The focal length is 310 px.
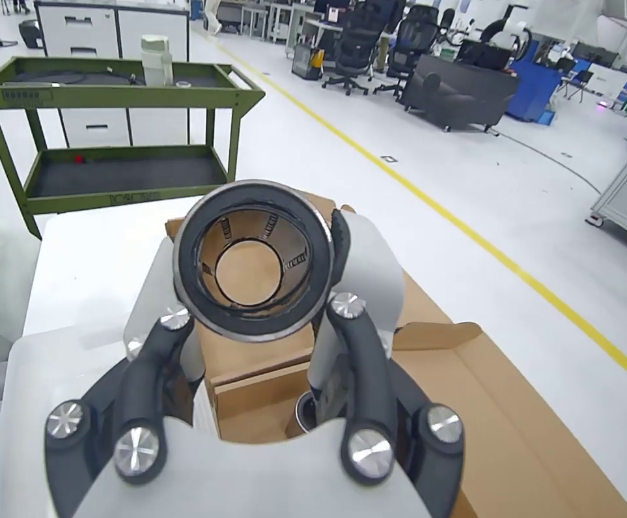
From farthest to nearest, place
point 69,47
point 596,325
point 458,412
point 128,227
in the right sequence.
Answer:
point 596,325, point 69,47, point 128,227, point 458,412

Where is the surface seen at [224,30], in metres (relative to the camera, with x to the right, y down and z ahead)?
(-1.613, -4.165, 5.182)

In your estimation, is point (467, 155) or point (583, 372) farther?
point (467, 155)

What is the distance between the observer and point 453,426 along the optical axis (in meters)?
0.075

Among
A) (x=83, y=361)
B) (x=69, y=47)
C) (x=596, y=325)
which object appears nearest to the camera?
(x=83, y=361)

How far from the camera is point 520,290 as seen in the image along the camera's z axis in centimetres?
171.6

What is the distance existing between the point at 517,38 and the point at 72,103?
13.358 ft

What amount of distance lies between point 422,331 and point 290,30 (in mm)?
5599

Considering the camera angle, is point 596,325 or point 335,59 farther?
point 335,59

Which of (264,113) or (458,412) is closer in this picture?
(458,412)

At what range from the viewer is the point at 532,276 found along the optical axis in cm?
183.9

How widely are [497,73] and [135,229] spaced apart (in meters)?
4.117

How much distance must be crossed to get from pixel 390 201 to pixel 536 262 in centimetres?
91.1

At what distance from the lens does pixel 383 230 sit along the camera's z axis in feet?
6.002

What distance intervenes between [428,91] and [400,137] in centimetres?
101.0

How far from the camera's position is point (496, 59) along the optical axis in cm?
339.4

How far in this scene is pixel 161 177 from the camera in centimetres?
107.7

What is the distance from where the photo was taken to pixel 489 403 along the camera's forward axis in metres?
0.501

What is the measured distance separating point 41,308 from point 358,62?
441.9 centimetres

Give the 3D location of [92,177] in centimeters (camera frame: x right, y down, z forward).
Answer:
(-78.4, -28.4, 98.3)

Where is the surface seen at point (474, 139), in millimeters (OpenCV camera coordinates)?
(1807, -1341, 3638)

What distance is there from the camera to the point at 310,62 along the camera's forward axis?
4.017 m

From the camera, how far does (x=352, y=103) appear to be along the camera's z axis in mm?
3777
